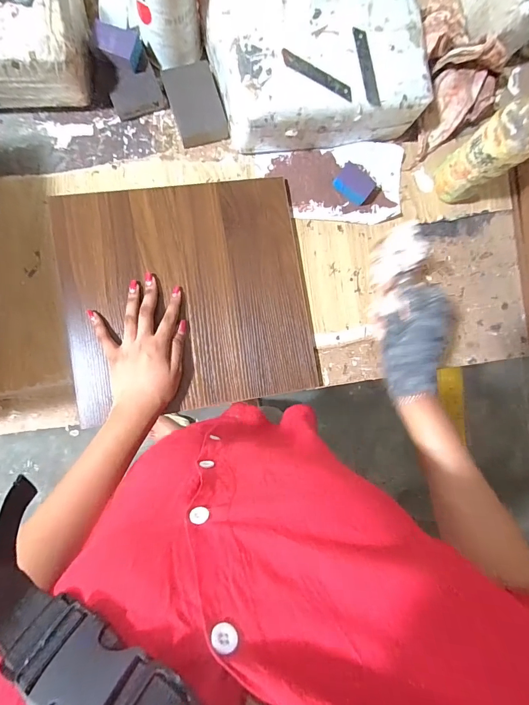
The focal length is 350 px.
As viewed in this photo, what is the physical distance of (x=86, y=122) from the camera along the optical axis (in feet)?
1.66

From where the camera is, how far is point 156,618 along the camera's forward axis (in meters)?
0.17

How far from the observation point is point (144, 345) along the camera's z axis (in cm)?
44.7

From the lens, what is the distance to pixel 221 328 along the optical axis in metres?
0.50

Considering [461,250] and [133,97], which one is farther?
[461,250]

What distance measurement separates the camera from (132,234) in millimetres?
490

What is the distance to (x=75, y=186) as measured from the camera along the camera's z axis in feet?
1.63

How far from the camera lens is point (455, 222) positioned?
58.2 cm

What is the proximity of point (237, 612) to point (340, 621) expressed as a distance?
0.05 m

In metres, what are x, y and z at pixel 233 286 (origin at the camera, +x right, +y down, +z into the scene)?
(-0.044, -0.096, 0.503)

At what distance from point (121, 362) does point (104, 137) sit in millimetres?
336

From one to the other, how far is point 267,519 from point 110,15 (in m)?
0.67

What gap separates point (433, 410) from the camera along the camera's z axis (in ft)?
1.33

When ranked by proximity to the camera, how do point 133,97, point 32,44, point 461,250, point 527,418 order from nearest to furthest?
point 32,44, point 133,97, point 461,250, point 527,418

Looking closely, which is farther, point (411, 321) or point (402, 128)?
point (402, 128)

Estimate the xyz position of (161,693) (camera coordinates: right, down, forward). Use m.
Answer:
(-0.041, 0.136, 0.139)

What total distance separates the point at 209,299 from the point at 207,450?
233 mm

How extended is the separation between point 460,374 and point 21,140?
1.62 meters

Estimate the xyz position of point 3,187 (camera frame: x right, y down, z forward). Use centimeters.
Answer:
(-36.8, -23.3, 48.9)

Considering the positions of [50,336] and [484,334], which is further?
[484,334]

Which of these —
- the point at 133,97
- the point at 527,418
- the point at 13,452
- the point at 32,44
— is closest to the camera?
the point at 32,44

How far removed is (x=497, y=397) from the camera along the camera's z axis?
1.60m

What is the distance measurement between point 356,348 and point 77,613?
0.46 m
